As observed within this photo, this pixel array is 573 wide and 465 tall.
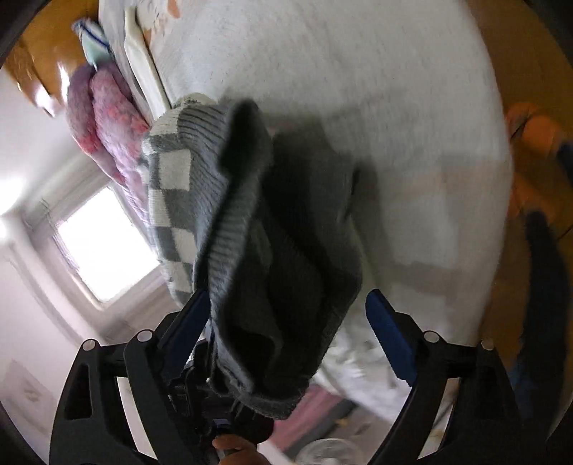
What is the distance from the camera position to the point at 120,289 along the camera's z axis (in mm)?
2406

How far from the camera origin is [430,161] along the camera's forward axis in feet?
0.350

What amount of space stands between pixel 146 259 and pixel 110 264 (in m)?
0.585

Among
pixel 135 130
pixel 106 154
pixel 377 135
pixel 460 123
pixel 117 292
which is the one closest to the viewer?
pixel 460 123

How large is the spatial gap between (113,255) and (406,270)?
11.073 ft

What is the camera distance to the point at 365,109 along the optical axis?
119mm

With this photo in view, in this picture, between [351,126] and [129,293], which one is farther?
[129,293]

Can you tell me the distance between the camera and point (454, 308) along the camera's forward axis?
148 millimetres

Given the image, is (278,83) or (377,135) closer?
(377,135)

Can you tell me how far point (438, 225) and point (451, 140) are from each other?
6.2 cm

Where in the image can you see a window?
[100,243]

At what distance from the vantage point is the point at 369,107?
4.55 inches

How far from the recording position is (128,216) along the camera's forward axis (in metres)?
2.420

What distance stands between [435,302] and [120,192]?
3.271 m

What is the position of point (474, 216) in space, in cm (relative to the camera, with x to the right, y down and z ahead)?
(11.9, -1.1, 10.1)

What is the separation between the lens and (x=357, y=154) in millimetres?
147

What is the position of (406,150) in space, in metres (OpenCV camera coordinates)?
(0.075, -0.052, 0.116)

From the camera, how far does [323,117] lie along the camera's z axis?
148 mm
